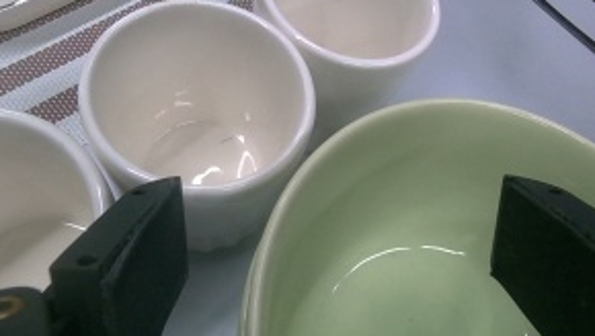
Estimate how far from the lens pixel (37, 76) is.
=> Pixel (37, 76) sits about 18.5 cm away.
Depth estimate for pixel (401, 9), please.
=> 16.9 cm.
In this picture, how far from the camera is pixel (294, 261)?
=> Roughly 12.0 cm from the viewpoint.
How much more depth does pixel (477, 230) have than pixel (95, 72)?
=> Around 3.5 cm deeper.
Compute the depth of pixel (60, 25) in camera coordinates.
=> The depth is 19.7 cm.
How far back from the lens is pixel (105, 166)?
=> Somewhere near 11.1 cm.
